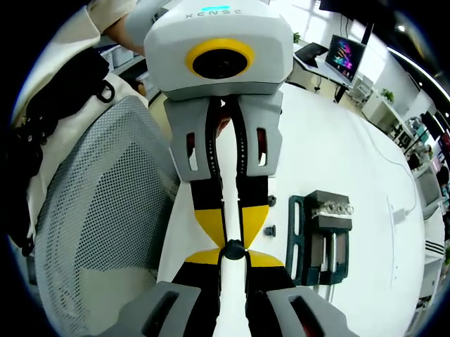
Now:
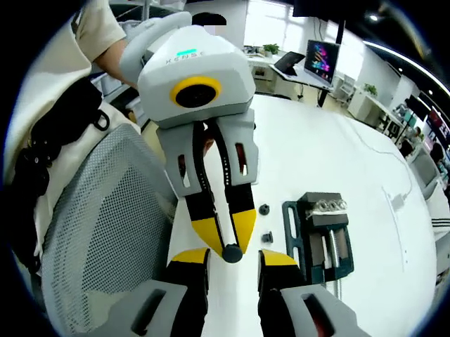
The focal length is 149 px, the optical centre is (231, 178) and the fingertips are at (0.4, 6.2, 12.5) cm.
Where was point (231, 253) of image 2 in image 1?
[233, 250]
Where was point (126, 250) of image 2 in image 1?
[123, 228]
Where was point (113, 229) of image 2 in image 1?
[110, 207]
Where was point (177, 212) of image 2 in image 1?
[179, 191]
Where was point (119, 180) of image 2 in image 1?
[120, 155]
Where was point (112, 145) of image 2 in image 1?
[115, 118]
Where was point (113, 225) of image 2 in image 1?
[111, 202]
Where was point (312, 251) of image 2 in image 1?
[312, 252]
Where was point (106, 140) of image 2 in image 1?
[109, 112]
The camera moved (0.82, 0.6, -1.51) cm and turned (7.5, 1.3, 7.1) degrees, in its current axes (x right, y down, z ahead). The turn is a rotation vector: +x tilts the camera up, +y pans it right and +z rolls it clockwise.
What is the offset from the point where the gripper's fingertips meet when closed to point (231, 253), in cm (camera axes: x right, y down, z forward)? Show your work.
Same point in image 1: (233, 250)
Lens distortion: too large to triangulate
Depth ≈ 11.7 cm
Right of the camera ≈ -0.1 cm
Down from the camera ≈ 6.5 cm
From the fingertips = (right, down, depth) - fingertips = (-0.1, 6.5, 11.7) - (0.4, 6.2, 12.5) = (-0.5, 0.3, -0.8) cm
Between the fingers? yes
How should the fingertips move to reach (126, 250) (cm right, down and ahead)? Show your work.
Same point in image 1: (123, 228)
Lens distortion: too large to triangulate
Depth ≈ 15.7 cm
Right of the camera ≈ -15.3 cm
Down from the camera ≈ 10.3 cm
From the fingertips = (right, down, depth) - fingertips = (-15.3, 10.3, 15.7) - (0.4, 6.2, 12.5) = (-15.7, 4.1, 3.2) cm
Between the fingers? no
